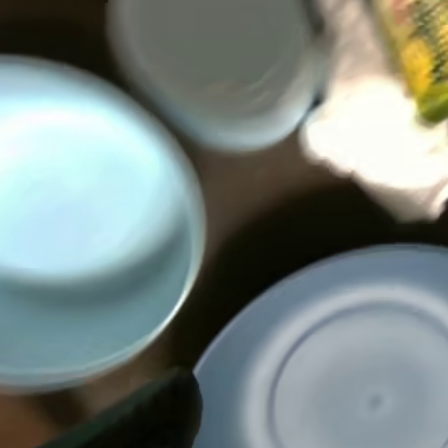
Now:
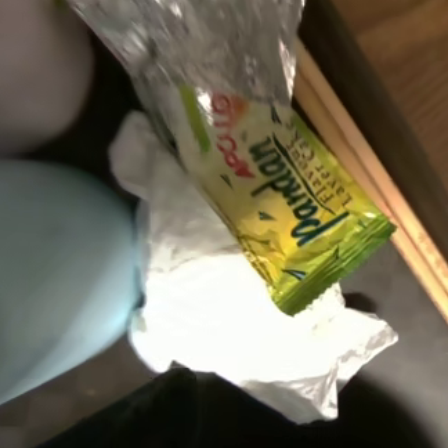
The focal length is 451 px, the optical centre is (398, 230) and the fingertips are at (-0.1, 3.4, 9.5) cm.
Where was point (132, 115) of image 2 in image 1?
out of view
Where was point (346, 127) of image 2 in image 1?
out of view
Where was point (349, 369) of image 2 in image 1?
out of view
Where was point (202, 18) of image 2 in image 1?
out of view
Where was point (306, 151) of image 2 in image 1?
[442, 17]
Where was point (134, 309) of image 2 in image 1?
[312, 108]
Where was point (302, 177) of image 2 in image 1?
[437, 36]
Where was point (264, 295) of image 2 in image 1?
[408, 111]
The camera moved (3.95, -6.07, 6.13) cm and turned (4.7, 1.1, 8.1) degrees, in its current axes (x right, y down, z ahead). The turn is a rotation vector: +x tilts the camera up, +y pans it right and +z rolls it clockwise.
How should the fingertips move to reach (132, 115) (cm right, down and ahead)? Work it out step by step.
In image 1: out of view, so can't triangulate
Depth ≈ 14.9 cm
Right of the camera = (x − centre x) × depth / focal length = (132 − 398) × 14.9 / 451 = -8.8 cm
Down from the camera = (y − centre y) × depth / focal length = (115 − 230) × 14.9 / 451 = -3.8 cm
From the fingertips = (right, down, depth) − fingertips = (-8.8, -3.8, 14.9) − (-0.1, 3.4, 9.5) = (-8.7, -7.2, 5.4) cm
Between the fingers? no
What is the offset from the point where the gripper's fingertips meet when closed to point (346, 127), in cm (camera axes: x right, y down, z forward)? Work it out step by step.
In image 1: out of view, so can't triangulate
Depth ≈ 17.8 cm
Right of the camera = (x − centre x) × depth / focal length = (346 − 398) × 17.8 / 451 = -2.1 cm
Down from the camera = (y − centre y) × depth / focal length = (127 − 230) × 17.8 / 451 = -4.1 cm
From the fingertips = (right, down, depth) − fingertips = (-2.1, -4.1, 17.8) − (-0.1, 3.4, 9.5) = (-2.0, -7.5, 8.3) cm
Between the fingers? no
